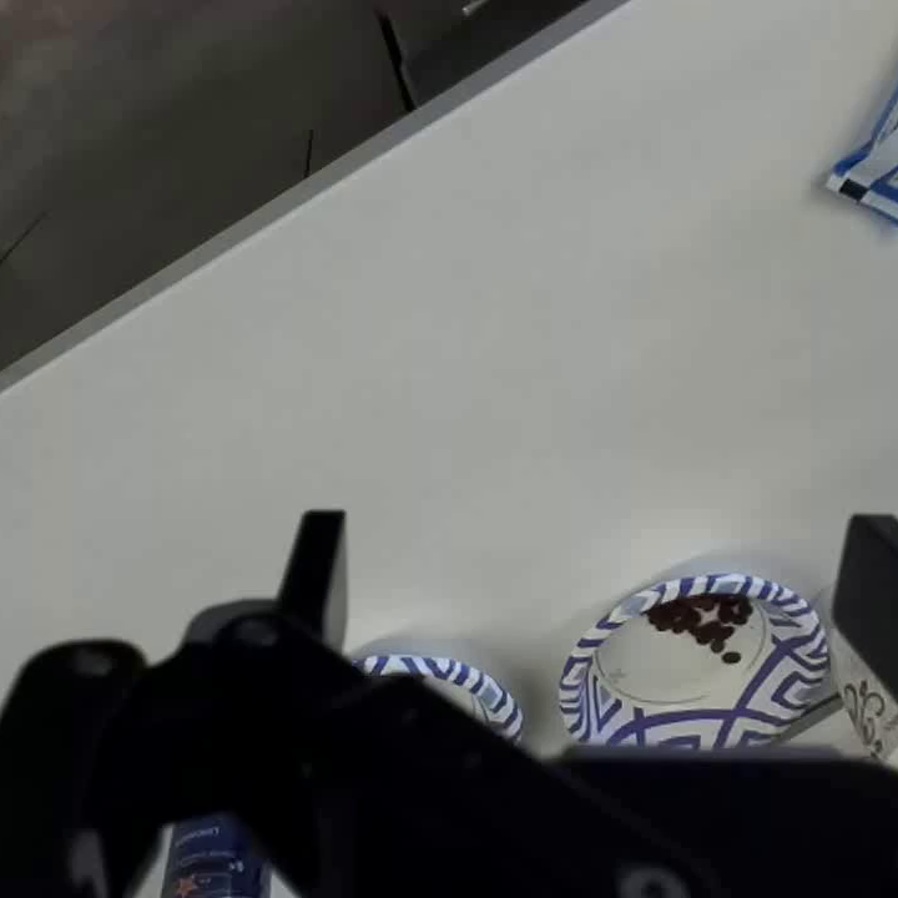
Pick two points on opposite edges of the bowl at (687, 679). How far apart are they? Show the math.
True span ≈ 14.7 cm
Opposite edges: (565, 661), (828, 661)
Apparent span = 828 - 565 = 263 px
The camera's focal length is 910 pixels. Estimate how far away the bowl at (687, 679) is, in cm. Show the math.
Distance from the camera = focal length * true span / apparent span = 910 * 14.7 / 263 = 50.9 cm
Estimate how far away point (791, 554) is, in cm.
51.0
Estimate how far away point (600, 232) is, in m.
0.411
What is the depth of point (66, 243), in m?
1.277
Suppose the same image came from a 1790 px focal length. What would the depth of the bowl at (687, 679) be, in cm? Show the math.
Distance from the camera = focal length * true span / apparent span = 1790 * 14.7 / 263 = 100.0 cm
